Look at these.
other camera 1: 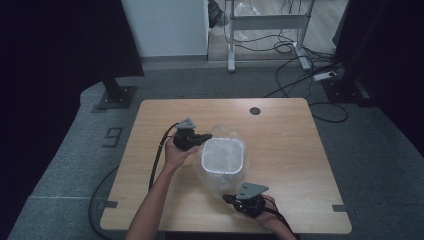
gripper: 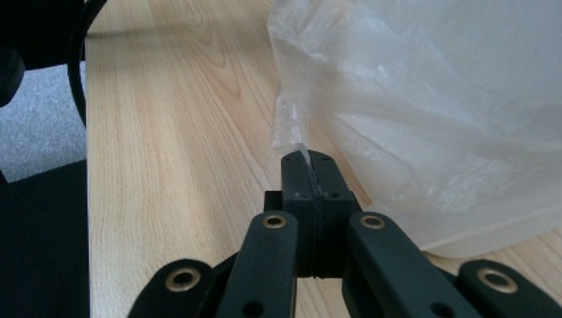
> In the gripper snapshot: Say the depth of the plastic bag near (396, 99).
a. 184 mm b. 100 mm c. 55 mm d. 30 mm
a. 184 mm
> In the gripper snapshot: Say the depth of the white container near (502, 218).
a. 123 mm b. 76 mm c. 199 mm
a. 123 mm
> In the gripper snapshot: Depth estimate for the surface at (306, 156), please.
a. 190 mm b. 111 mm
b. 111 mm
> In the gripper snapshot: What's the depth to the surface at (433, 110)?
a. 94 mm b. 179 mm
b. 179 mm
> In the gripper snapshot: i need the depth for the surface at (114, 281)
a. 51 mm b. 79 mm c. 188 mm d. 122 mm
d. 122 mm
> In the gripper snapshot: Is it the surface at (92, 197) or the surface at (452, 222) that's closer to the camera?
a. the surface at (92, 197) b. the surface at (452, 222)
b. the surface at (452, 222)
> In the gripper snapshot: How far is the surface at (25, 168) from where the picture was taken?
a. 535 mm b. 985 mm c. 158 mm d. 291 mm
b. 985 mm
